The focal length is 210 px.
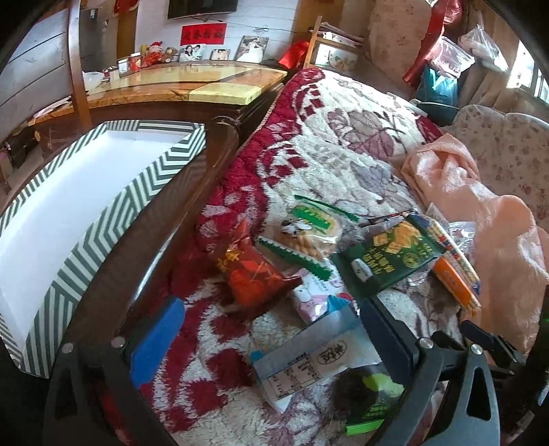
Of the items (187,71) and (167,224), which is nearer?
(167,224)

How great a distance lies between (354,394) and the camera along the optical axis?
0.379ft

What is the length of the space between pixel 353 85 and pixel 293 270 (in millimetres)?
591

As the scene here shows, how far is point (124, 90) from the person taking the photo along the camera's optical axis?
48.2 cm

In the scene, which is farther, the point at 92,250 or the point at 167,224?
the point at 167,224

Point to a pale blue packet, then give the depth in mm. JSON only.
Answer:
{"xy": [309, 360], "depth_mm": 101}

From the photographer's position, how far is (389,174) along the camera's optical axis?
1.143ft

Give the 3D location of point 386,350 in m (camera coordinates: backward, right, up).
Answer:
(-0.070, 0.049, -0.048)

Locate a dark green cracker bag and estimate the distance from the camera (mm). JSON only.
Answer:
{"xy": [388, 261], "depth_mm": 146}

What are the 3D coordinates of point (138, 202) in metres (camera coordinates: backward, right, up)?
(-0.165, -0.123, 0.032)

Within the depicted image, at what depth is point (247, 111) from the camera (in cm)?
53.8

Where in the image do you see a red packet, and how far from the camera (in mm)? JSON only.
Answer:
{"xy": [254, 271], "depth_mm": 138}

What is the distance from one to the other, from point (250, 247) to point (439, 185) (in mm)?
379

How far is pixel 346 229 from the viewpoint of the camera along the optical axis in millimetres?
177

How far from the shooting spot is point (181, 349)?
0.418ft

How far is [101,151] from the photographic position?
0.229 metres

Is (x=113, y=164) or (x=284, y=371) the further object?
(x=113, y=164)

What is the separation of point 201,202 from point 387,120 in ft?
1.541

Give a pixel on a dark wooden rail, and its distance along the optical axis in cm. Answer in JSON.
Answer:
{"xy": [192, 192], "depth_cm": 21.0}

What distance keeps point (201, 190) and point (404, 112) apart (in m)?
0.602

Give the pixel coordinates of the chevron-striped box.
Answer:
(79,206)

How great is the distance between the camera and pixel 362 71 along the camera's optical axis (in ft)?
3.189
